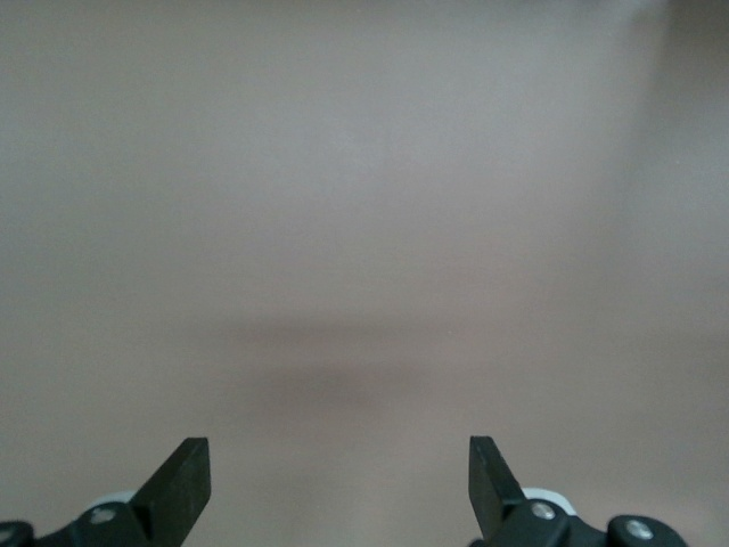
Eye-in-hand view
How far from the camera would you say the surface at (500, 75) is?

23.4 in

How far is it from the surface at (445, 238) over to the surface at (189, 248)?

13.9 in

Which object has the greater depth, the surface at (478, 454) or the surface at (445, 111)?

The surface at (445, 111)

